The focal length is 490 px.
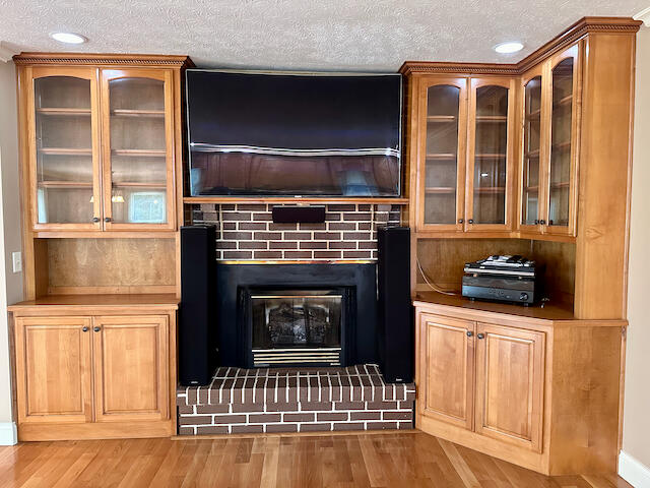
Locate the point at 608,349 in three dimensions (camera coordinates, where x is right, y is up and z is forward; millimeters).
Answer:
(1557, -576, 2678)

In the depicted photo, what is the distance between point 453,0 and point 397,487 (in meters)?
2.44

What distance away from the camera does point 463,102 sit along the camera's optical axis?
3266mm

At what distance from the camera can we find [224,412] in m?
3.18

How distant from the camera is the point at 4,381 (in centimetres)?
304

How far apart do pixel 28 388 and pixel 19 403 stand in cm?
10

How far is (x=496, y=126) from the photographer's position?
10.8 feet

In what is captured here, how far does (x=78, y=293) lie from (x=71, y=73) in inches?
58.6

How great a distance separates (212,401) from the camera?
123 inches

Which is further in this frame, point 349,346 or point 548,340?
point 349,346

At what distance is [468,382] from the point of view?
118 inches

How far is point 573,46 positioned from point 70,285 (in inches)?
140

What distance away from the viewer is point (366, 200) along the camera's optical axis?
3.31 metres

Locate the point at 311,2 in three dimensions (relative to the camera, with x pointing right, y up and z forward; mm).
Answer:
(-63, 1116, 2260)

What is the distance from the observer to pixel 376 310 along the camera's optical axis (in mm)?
3619

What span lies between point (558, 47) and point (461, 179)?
3.09 ft

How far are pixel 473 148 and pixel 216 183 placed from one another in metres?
1.73

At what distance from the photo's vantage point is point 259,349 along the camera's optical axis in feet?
11.5

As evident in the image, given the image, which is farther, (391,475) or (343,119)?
(343,119)

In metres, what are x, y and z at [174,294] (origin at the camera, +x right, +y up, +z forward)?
(-1.08, -0.36, 3.48)

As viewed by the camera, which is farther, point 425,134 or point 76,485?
point 425,134
